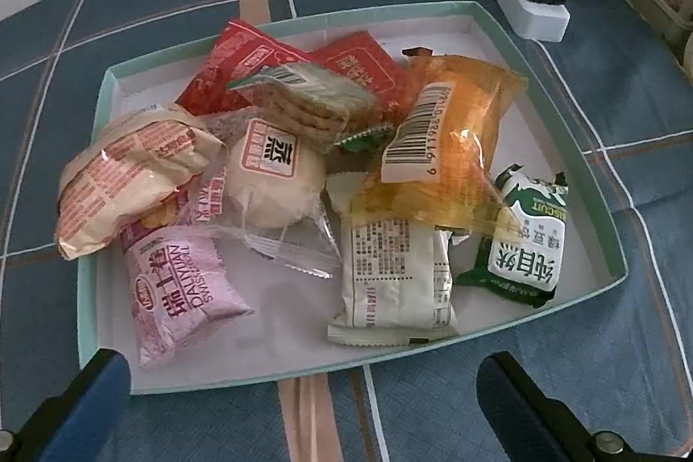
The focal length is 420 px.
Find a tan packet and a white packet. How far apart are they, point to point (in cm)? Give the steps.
Tan packet: pixel (150, 151), depth ≈ 18.5 cm
White packet: pixel (396, 271), depth ≈ 19.5 cm
Difference across the image ≈ 12.9 cm
Depth difference = 19.5 - 18.5 = 1.0 cm
Total distance = sqrt(difference across the image^2 + depth difference^2) = sqrt(12.9^2 + 1.0^2) = 12.9 cm
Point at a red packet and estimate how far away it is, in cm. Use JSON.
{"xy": [245, 50], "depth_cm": 25.7}
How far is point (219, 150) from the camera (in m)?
0.191
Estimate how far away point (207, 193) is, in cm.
18.9
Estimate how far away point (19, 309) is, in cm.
23.7
